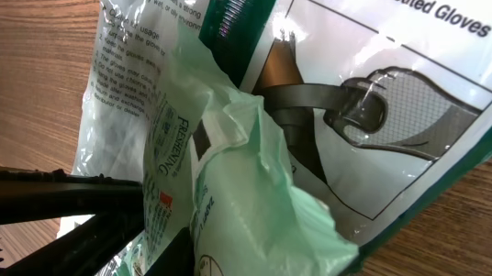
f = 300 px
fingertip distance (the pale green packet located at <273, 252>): 38 mm
